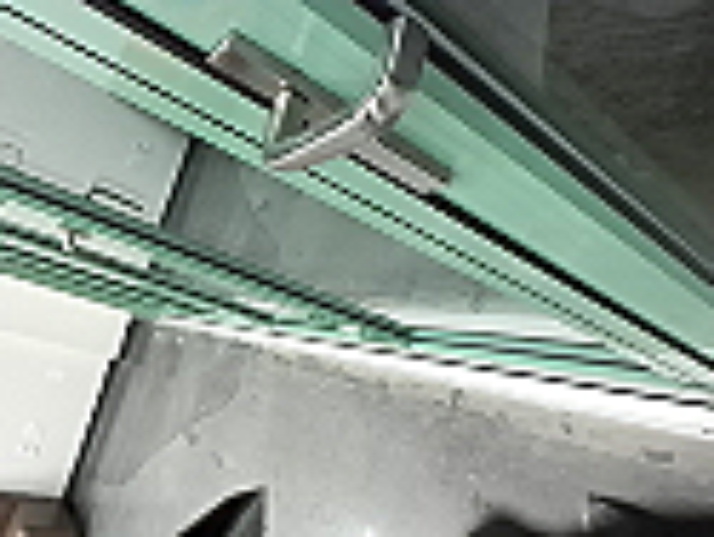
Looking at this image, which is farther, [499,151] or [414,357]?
[414,357]

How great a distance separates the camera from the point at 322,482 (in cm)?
186.9

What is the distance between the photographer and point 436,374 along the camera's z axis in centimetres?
161.3

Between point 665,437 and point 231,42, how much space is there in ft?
3.73

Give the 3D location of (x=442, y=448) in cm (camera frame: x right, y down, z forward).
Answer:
(24.7, 51.9, 149.0)

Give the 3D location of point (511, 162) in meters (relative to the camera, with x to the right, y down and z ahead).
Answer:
(0.104, -0.072, 0.350)

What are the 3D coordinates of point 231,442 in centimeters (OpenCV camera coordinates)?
(-62.1, 86.5, 255.4)

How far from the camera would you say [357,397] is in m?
1.89

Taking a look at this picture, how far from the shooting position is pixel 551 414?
4.156 feet

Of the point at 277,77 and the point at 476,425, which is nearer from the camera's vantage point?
the point at 277,77

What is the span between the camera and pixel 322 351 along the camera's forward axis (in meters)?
2.19

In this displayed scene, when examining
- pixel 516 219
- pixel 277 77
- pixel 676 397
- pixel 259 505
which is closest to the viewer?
pixel 259 505

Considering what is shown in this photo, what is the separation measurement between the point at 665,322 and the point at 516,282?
0.693 ft

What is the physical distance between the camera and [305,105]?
1.067 ft

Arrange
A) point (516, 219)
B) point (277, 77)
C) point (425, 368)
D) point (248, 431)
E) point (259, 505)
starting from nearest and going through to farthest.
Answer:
point (259, 505)
point (277, 77)
point (516, 219)
point (425, 368)
point (248, 431)

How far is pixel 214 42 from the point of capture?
0.31 m

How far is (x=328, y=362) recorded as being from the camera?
6.962 ft

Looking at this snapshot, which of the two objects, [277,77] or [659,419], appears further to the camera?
[659,419]

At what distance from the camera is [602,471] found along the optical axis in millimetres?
1125

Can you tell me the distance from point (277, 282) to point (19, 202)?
61.1 centimetres

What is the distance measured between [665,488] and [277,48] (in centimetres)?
112.5

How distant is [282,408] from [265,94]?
6.889 ft

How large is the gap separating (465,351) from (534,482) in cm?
39.0
